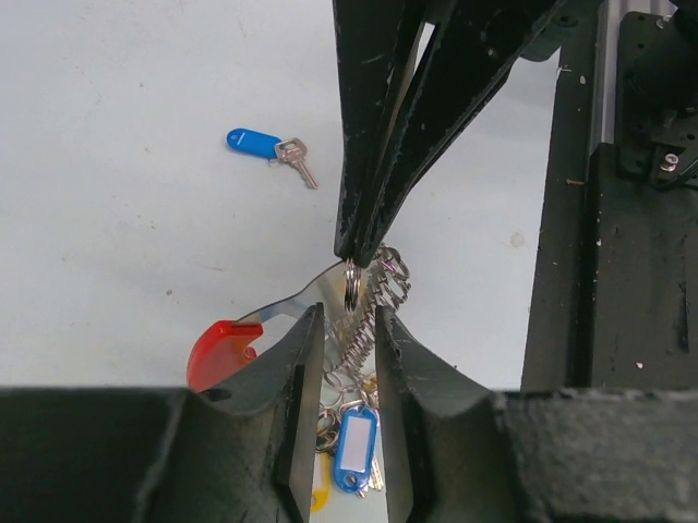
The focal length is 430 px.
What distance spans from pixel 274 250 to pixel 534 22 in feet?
0.84

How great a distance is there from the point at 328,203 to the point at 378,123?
232mm

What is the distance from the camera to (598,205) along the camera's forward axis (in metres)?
0.33

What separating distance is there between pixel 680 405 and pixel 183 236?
1.062 feet

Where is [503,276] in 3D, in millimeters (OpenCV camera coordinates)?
(109, 8, 307)

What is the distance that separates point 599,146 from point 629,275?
0.391 feet

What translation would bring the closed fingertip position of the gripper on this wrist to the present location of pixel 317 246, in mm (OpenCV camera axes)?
(-24, -31, 165)

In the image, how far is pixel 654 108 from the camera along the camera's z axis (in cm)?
35.5

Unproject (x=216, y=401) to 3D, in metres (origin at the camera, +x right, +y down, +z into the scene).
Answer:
(-0.022, 0.022, 0.069)

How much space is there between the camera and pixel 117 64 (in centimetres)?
39.3

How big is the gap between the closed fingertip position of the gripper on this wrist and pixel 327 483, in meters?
0.15

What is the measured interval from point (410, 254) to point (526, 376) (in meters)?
0.11

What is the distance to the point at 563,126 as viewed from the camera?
0.38m

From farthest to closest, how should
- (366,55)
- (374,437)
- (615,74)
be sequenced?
(615,74) → (374,437) → (366,55)

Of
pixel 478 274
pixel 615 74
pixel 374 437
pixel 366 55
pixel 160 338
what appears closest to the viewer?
pixel 366 55

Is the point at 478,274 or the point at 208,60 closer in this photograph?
the point at 478,274

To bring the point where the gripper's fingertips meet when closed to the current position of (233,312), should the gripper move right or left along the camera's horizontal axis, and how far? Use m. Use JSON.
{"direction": "left", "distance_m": 0.080}

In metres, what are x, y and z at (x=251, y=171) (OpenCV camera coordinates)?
(-0.082, -0.075, 0.342)

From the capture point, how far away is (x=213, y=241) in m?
0.32

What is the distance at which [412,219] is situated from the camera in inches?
12.81

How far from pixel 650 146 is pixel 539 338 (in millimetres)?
192

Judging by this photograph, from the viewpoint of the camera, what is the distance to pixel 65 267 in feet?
1.00

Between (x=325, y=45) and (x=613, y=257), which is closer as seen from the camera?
(x=613, y=257)

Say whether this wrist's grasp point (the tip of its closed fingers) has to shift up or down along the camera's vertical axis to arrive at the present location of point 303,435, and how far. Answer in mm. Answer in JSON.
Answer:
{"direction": "down", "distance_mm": 18}

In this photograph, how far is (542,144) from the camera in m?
0.36

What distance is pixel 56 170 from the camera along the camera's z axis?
343 mm

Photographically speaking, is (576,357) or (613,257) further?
(613,257)
